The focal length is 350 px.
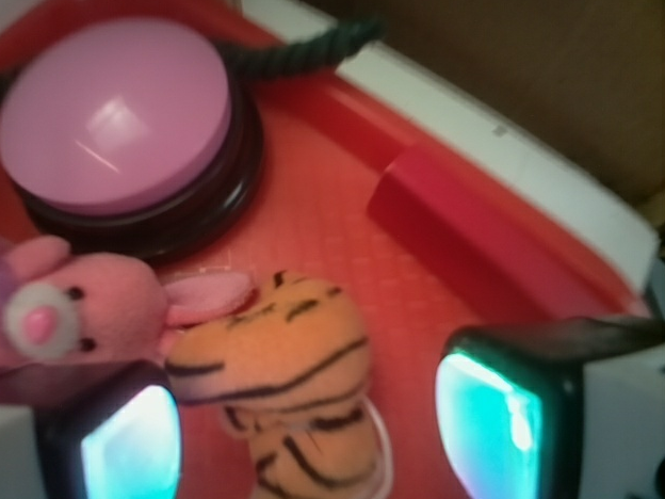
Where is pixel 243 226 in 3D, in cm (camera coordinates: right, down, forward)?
(-3.1, -0.8, 12.1)

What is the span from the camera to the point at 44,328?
0.227 ft

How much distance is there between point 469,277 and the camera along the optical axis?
0.11 m

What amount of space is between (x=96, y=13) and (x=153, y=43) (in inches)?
3.06

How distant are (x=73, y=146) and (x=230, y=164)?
0.142ft

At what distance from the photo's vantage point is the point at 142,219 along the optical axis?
0.09m

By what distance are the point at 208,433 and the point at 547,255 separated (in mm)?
112

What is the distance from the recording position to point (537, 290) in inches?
3.80

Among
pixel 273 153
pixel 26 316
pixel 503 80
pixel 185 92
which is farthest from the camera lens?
pixel 503 80

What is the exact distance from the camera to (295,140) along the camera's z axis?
0.14 m

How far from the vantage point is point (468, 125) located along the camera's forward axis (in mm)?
153

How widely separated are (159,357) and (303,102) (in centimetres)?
10.1

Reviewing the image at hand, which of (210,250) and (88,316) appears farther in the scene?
(210,250)

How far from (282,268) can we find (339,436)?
58 millimetres

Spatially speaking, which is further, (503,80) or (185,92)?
(503,80)

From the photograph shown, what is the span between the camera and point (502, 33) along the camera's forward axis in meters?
0.14

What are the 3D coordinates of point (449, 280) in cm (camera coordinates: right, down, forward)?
(3.9, 1.0, 11.8)

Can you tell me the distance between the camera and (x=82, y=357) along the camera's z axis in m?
0.08

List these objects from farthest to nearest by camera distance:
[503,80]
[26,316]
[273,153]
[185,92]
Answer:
[503,80]
[273,153]
[185,92]
[26,316]

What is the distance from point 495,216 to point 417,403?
0.199 ft

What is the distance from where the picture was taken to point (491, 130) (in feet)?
0.50

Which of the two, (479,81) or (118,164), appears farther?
(479,81)

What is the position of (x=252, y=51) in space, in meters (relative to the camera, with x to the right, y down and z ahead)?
(-0.028, -0.071, 0.122)
